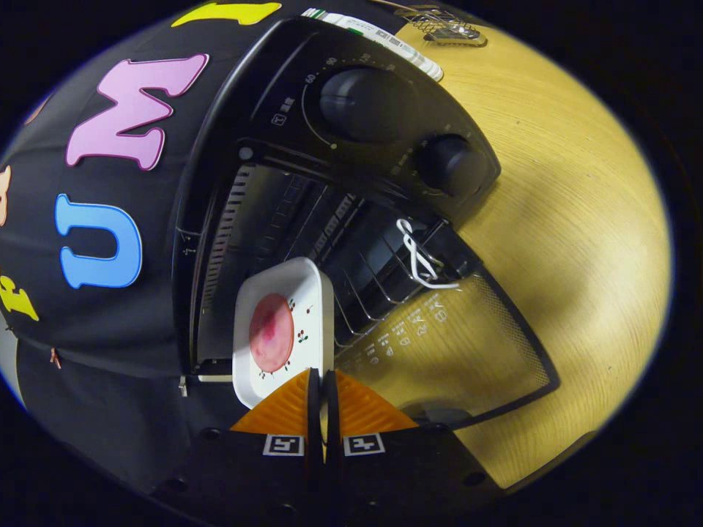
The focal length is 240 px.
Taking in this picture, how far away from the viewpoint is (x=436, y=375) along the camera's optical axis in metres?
0.176

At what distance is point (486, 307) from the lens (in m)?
0.155

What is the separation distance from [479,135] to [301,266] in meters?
0.161

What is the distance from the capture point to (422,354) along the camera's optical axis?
0.626ft

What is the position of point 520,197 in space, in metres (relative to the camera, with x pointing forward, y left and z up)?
(0.145, -0.132, 0.059)

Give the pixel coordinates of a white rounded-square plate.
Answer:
(308,293)

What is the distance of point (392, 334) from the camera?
0.220 m

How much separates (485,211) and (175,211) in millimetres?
616

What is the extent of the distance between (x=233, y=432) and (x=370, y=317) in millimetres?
142

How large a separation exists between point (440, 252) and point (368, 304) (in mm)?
74

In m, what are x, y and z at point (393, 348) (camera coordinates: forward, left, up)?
(0.216, -0.042, -0.093)

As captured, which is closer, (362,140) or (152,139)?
(362,140)

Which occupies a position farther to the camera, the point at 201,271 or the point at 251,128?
the point at 201,271

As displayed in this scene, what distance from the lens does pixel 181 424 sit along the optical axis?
59.0cm

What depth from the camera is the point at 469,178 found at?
0.107 m

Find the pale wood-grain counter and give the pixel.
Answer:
[583,219]

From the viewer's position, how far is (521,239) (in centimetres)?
14.5

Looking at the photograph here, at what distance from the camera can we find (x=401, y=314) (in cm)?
21.5

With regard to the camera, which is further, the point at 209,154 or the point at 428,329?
the point at 428,329

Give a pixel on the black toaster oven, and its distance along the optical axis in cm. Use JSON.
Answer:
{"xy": [290, 124], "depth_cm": 6.9}
